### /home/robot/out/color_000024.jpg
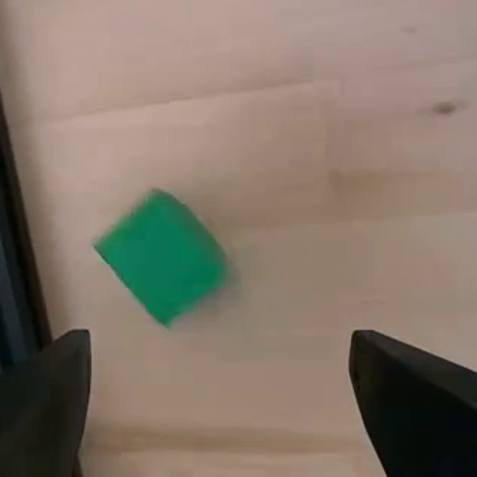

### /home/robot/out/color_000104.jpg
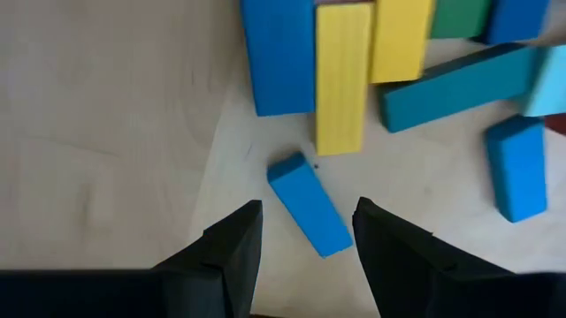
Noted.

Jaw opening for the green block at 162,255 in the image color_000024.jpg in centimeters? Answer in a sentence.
It's about 3.8 cm across.

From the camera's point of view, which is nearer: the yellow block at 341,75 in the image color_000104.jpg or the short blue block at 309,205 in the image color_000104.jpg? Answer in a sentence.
The yellow block is nearer the lens.

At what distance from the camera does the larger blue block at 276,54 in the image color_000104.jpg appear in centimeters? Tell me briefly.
Depth: 12.6 cm.

